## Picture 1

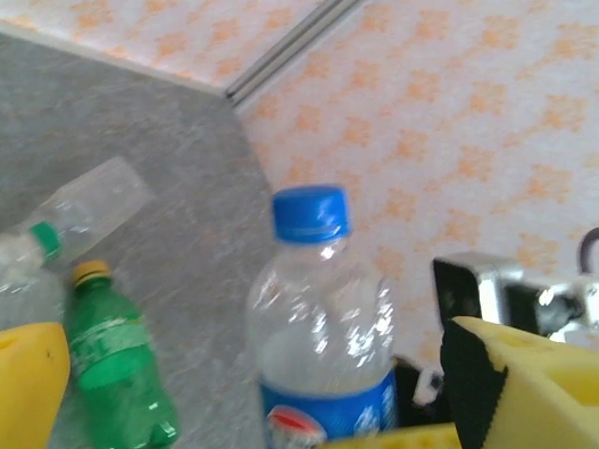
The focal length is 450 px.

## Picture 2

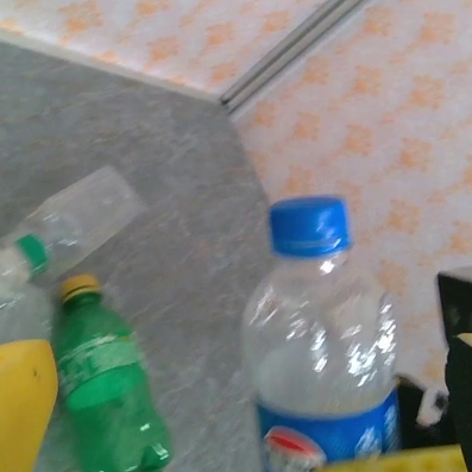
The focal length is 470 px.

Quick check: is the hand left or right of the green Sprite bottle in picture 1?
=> Right.
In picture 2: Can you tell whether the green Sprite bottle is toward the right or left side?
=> Left.
